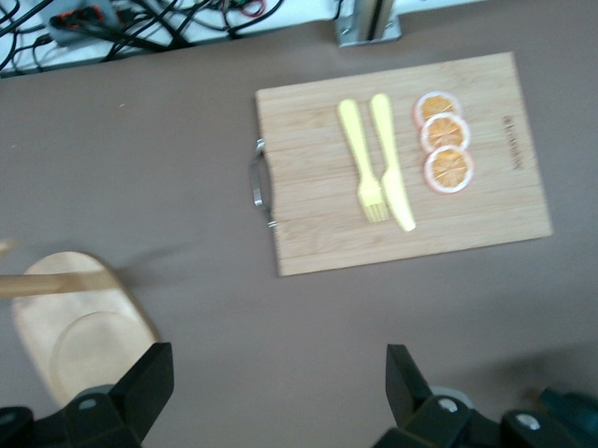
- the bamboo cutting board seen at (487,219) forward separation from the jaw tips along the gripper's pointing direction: 273 mm.
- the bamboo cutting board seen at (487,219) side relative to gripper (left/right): Right.
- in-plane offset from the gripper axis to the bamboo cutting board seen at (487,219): 232 mm to the right / 49 mm up.
